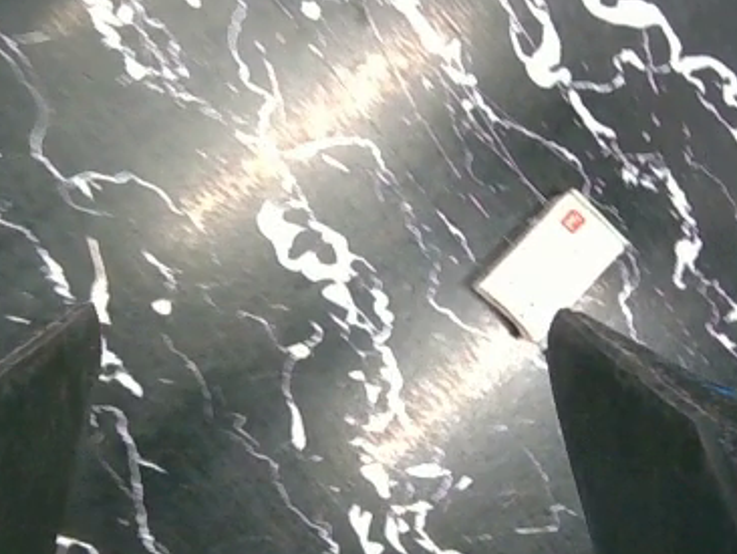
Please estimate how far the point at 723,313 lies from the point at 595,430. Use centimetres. About 24.4 cm
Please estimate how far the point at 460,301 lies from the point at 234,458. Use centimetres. About 11.1 cm
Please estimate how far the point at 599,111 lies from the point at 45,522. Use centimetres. About 28.3 cm
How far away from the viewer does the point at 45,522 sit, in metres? About 0.123 m
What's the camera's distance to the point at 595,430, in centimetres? About 12.8 cm
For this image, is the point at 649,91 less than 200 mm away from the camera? No
